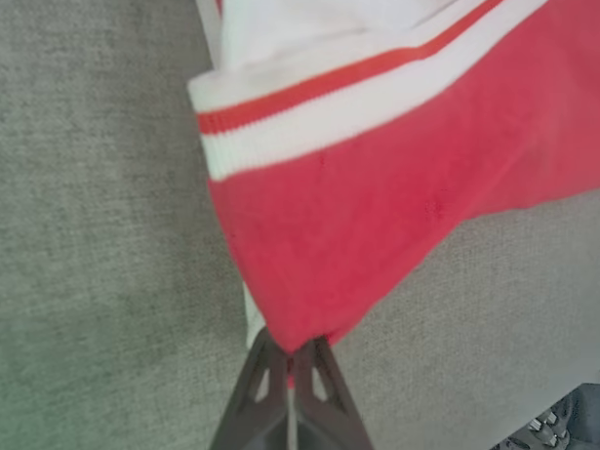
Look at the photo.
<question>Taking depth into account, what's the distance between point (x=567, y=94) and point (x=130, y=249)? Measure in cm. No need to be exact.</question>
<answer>Approximately 20 centimeters.</answer>
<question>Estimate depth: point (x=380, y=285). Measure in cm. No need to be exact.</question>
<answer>Approximately 14 centimeters.</answer>
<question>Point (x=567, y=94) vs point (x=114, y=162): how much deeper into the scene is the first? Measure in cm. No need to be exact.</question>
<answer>Approximately 10 centimeters.</answer>
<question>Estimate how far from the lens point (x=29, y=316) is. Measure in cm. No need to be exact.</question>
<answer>Approximately 11 centimeters.</answer>
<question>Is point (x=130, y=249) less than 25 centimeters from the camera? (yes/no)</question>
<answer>Yes.</answer>
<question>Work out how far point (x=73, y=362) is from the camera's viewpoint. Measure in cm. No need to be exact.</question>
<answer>Approximately 11 centimeters.</answer>
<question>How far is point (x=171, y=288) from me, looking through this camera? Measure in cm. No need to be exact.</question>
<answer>Approximately 13 centimeters.</answer>
